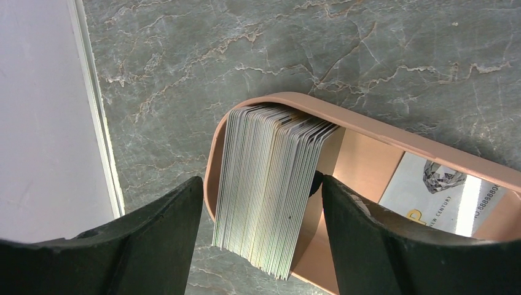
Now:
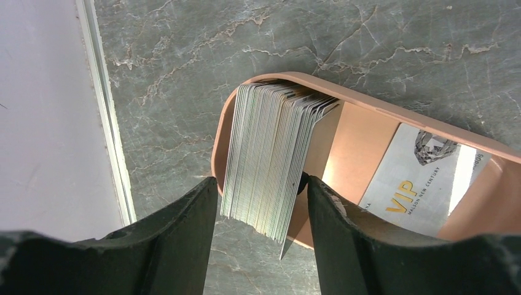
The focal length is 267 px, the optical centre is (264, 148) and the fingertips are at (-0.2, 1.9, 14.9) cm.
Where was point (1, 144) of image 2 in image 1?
out of view
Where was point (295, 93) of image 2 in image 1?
[290, 117]
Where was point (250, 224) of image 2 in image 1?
[245, 257]
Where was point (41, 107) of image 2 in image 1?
[34, 123]
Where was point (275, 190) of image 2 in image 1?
[269, 223]
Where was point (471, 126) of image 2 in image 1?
[482, 152]
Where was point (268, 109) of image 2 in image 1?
[261, 137]
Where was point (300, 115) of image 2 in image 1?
[295, 143]
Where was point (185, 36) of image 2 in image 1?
[177, 53]
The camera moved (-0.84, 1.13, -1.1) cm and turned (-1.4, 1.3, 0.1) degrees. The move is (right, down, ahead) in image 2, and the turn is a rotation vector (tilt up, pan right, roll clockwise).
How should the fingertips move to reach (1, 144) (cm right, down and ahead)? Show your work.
In image 1: out of view, so can't triangulate
Depth by eye ≈ 23.9 cm
Right of the camera ≈ -23.9 cm
Down from the camera ≈ -0.3 cm
Offset = (right, down, depth) - fingertips = (-23.9, -0.3, 23.9) - (-0.2, 1.9, 14.9) = (-23.7, -2.2, 9.0) cm
If I closed now, would that point be between the fingertips? no
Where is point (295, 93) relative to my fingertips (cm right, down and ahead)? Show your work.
In image 1: (290, 117)
Lens distortion: small
With the camera's turn undone = (290, 117) rotated by (1.4, -1.3, -0.1) degrees = (284, 110)
Disparity in y = 110 - 93 = 17 px
Pixels from centre = 110 - 148 = -38 px
Depth = (focal length · move down - pixels from centre · move ahead) / disparity = (267 · 1.13 - (-38) · (-1.1)) / 17 = (301.71 - 41.8) / 17 = 259.91 / 17 = 15.3 cm
Right of the camera = (x - centre x) · depth / focal length = (295 - 264) · 15.3 / 267 = 1.8 cm
Down from the camera = (y - centre y) · depth / focal length = (93 - 148) · 15.3 / 267 = -3.2 cm
Offset = (right, down, depth) - fingertips = (1.8, -3.2, 15.3) - (-0.2, 1.9, 14.9) = (2.0, -5.1, 0.4) cm
If I closed now, would that point be between the fingertips? no
